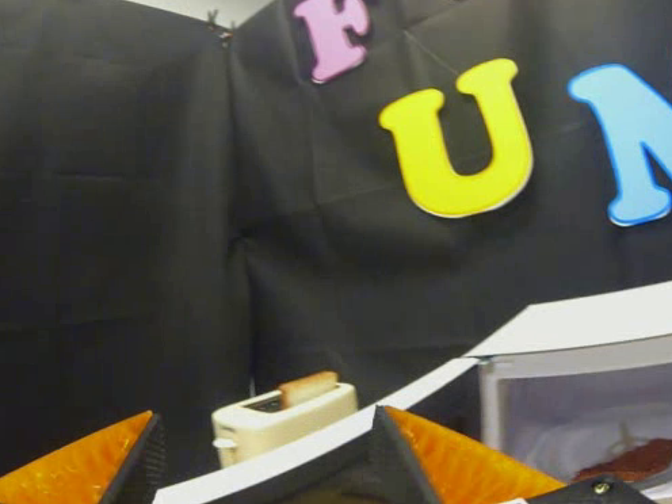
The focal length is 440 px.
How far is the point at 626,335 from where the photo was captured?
0.975ft

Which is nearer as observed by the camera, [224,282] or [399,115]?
[399,115]

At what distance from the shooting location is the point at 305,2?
1.10 meters

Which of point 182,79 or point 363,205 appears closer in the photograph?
point 363,205

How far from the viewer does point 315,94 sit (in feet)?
3.47

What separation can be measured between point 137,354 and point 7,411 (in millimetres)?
323

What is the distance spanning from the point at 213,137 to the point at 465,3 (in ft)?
2.50

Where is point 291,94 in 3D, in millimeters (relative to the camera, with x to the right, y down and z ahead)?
(-105, -475, 1096)

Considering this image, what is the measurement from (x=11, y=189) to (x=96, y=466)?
92.1cm

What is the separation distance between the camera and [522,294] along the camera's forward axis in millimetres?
721

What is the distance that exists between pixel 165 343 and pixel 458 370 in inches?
29.60

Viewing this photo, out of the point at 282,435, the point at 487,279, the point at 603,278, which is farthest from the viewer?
the point at 487,279

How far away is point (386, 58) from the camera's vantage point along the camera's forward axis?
92.7 cm

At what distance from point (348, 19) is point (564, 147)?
26.63 inches

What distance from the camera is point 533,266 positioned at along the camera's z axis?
2.336 feet

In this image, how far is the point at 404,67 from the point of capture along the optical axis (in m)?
0.90

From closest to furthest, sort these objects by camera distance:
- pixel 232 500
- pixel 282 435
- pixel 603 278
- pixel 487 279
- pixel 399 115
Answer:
pixel 232 500, pixel 282 435, pixel 603 278, pixel 487 279, pixel 399 115

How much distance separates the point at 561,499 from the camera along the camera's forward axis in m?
0.08

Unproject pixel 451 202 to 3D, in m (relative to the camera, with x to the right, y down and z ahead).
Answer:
(0.221, -0.105, 0.816)

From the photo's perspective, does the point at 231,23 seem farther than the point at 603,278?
Yes

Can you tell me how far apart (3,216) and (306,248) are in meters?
0.68

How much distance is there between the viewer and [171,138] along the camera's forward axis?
1.06 meters

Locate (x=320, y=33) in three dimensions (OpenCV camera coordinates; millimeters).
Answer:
(-22, -670, 1059)
